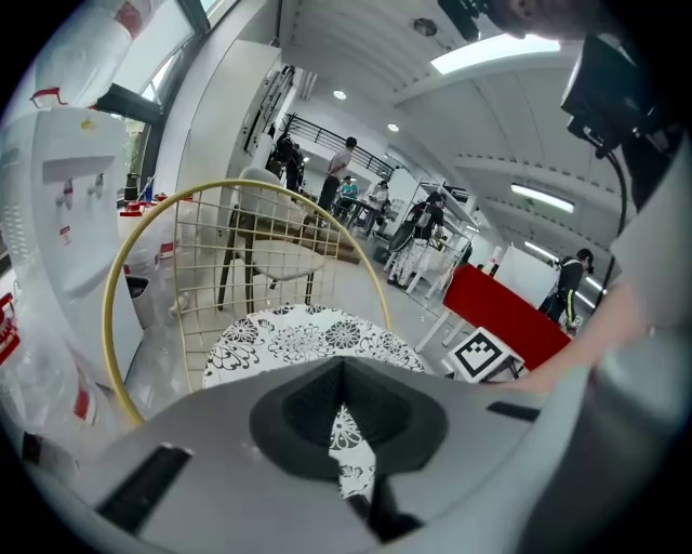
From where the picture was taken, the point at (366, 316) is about 55.1 in away.
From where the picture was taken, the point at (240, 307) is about 37.3 in away.
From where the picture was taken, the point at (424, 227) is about 76.7 in away.
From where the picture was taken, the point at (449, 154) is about 104.6 in away.
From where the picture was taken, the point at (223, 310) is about 32.7 in away.
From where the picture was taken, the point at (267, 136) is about 58.5 in away.
